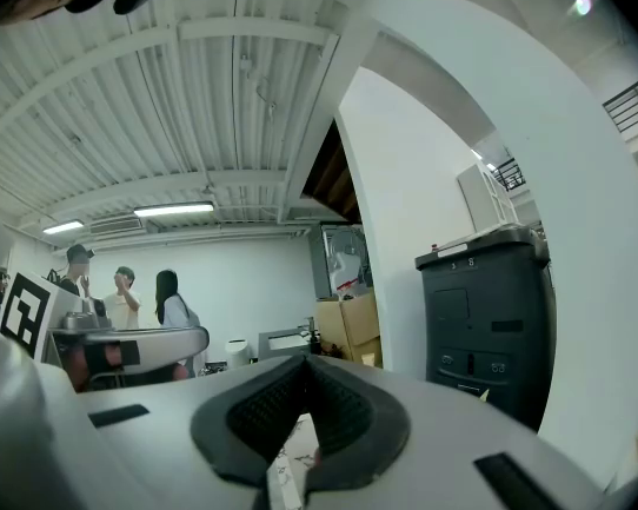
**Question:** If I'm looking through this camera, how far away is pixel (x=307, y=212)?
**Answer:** About 3.3 m.

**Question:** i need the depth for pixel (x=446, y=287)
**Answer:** About 0.7 m.

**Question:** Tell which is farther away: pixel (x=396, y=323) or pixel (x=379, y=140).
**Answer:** Pixel (x=379, y=140).

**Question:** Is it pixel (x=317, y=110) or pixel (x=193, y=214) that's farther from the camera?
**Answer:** Pixel (x=193, y=214).

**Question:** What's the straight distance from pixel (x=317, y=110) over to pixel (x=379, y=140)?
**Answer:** About 0.6 m.

